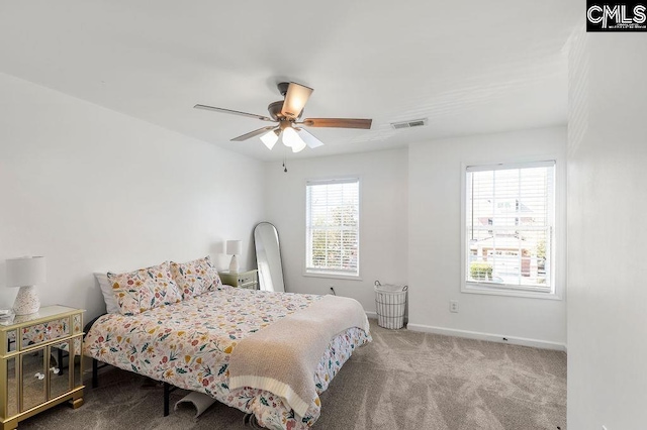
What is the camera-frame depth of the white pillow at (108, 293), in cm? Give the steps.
Edges: (100, 272), (114, 313)
Real size across the line of sight ≈ 39.6 cm
Size in the image = √((114 - 100)² + (313 - 272)²) = 43 px
Focal length ≈ 300 px
Depth = focal length · real size / size in the image = 300 · 39.6 / 43 = 276.3 cm
